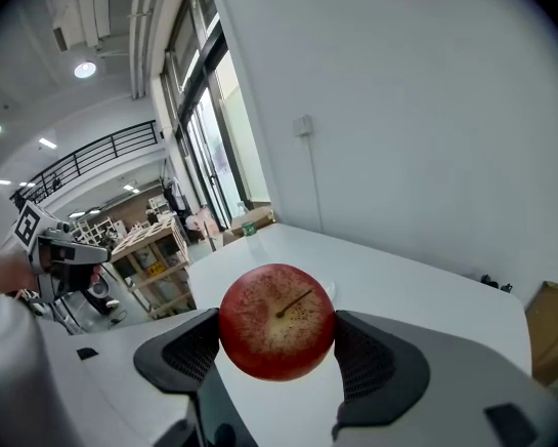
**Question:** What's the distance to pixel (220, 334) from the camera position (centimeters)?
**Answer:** 7.1

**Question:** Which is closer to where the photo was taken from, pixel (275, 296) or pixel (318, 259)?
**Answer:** pixel (275, 296)

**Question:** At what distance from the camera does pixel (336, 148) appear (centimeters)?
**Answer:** 58.0

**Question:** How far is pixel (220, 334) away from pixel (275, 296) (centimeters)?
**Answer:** 3.9

